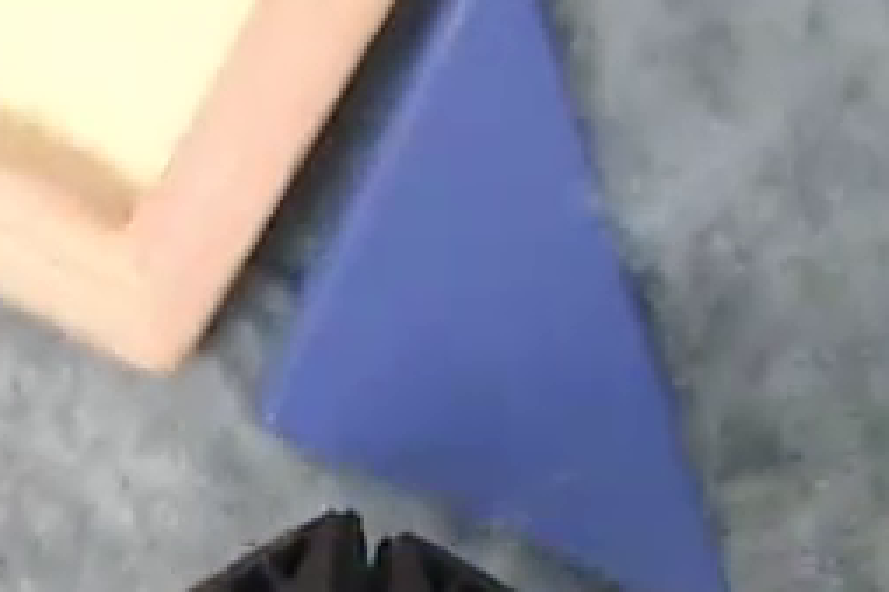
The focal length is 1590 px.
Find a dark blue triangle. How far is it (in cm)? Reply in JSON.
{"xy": [484, 306], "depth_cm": 13.9}
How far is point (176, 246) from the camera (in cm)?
13.4
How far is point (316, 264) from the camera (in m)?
0.140
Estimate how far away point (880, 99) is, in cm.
14.2
